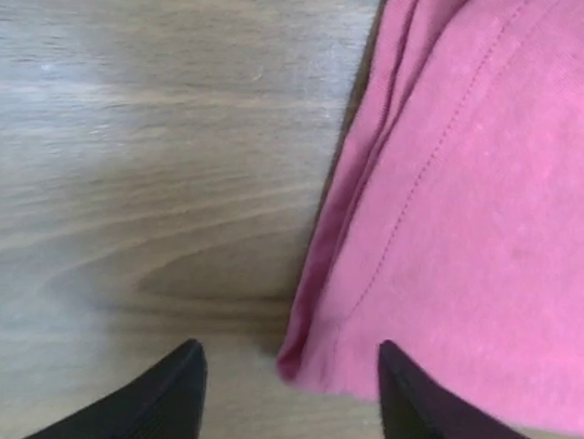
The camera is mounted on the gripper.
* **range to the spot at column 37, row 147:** 0.146 meters
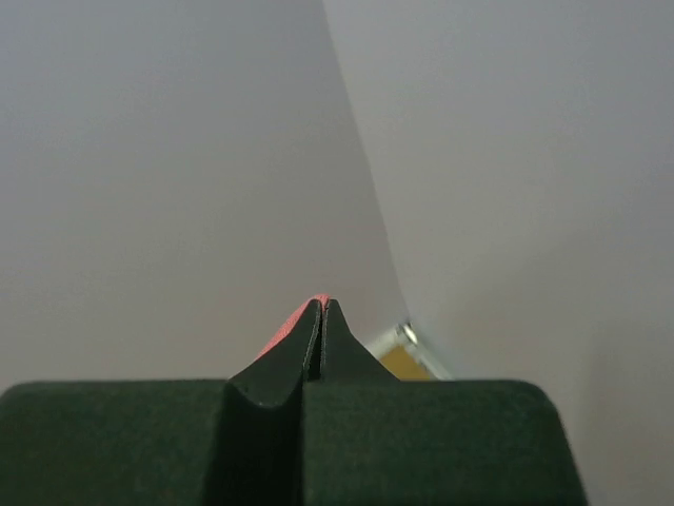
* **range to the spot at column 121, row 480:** 0.029 meters
